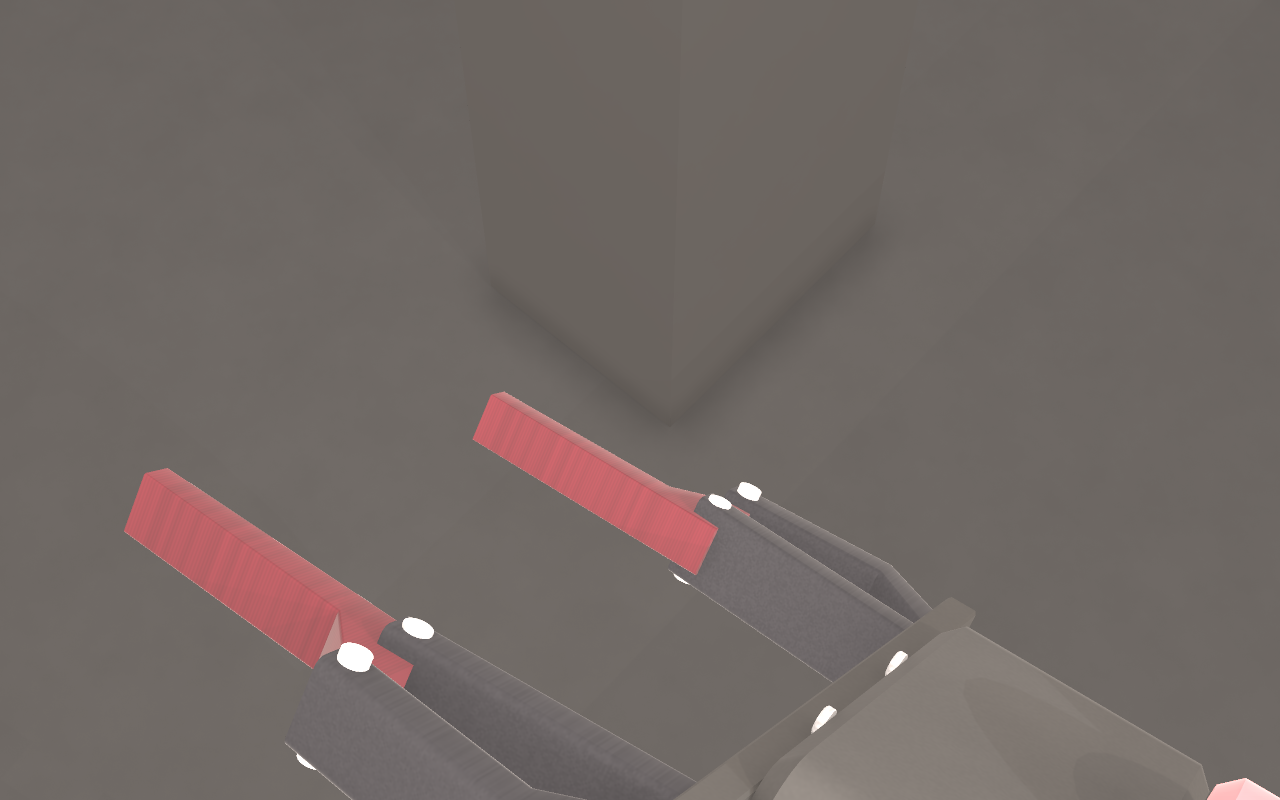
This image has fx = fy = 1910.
In terms of distance to the camera, which is greater: the spot at (547, 450) or the spot at (689, 605)?
the spot at (689, 605)
In terms of distance to the camera, which is greater: the spot at (59, 71) or the spot at (3, 790)?
the spot at (59, 71)
In terms of distance to the camera, which is greater: the spot at (218, 579) or the spot at (67, 20)?
the spot at (67, 20)
